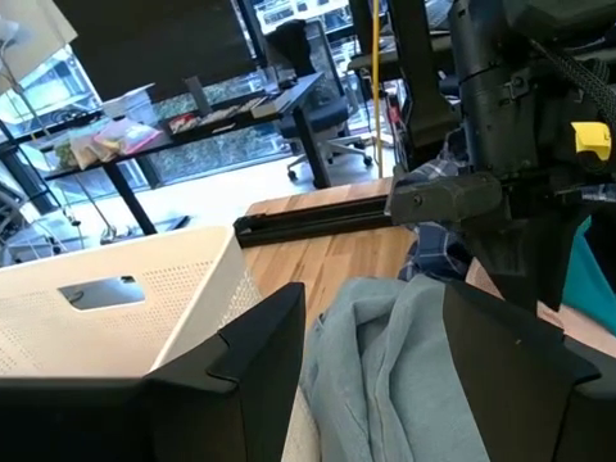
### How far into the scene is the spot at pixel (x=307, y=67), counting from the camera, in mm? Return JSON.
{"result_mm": 3116}

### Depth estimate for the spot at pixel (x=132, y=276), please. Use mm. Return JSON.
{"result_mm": 315}

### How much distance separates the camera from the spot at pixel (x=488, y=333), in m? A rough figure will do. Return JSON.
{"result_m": 0.08}

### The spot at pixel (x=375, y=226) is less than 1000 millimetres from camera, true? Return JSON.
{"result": true}

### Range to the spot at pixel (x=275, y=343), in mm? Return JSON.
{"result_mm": 76}

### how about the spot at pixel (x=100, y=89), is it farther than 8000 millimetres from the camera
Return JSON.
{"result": false}

